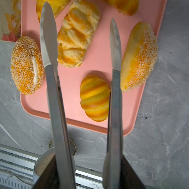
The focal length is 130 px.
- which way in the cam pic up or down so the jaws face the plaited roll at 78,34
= up
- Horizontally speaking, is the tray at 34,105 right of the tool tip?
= No
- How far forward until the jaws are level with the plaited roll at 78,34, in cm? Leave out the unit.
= 16.9
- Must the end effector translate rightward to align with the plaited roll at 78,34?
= No
